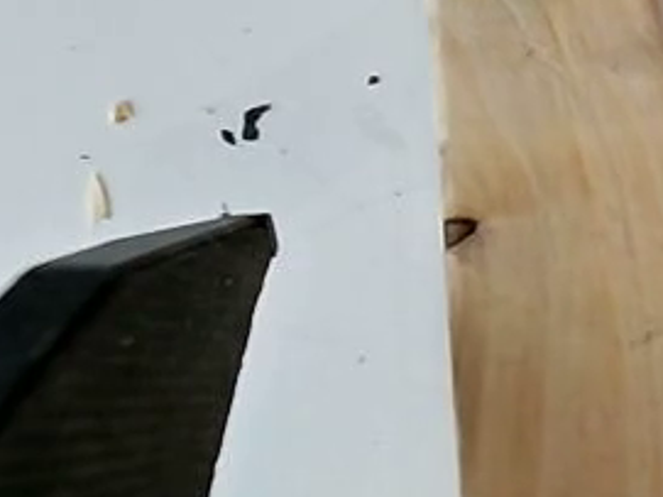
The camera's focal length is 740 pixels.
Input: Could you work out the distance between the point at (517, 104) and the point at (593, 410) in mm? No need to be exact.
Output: ~46mm
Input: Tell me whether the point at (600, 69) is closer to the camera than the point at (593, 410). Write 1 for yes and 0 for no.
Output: 0
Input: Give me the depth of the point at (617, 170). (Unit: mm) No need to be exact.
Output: ~96mm
